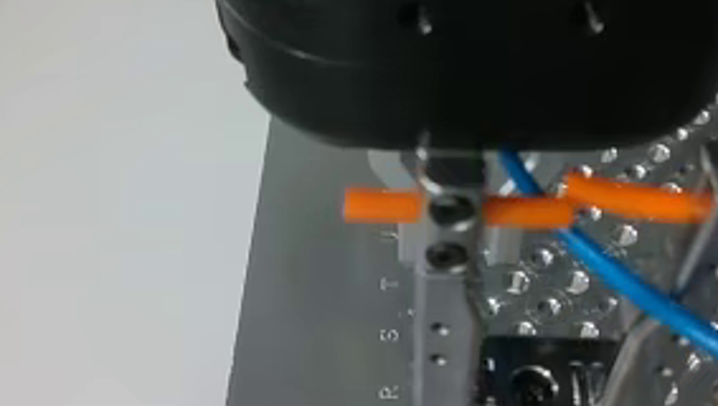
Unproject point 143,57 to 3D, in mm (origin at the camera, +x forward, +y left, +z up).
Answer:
(365, 100, 68)

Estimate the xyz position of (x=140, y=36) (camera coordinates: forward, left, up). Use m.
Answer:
(0.377, 0.104, 0.079)

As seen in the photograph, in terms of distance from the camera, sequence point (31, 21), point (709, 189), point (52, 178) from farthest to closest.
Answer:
point (31, 21)
point (52, 178)
point (709, 189)

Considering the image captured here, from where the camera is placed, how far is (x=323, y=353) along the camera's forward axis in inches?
9.74

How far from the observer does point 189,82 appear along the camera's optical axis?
1.144 ft

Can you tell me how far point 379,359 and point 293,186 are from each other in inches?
3.19

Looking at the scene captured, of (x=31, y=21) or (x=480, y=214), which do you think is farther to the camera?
(x=31, y=21)

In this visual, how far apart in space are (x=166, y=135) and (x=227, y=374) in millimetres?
119

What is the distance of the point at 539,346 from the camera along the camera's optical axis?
106 millimetres

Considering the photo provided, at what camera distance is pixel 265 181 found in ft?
0.974

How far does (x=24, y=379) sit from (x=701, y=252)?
23.6 cm

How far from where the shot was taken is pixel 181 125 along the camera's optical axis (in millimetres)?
329

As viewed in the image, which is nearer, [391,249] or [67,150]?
[391,249]

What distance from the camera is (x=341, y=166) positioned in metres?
0.299

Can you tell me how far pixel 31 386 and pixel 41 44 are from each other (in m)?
0.190

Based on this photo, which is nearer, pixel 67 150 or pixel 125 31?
pixel 67 150

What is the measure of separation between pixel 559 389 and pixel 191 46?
302mm

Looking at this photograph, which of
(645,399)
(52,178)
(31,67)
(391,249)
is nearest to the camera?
(645,399)

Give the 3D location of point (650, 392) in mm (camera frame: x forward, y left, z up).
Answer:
(92, -35, -23)

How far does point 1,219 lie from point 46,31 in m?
0.123

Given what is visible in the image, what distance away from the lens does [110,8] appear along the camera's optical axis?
395 mm

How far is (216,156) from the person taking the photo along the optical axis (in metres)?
0.315

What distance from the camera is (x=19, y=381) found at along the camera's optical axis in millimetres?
255
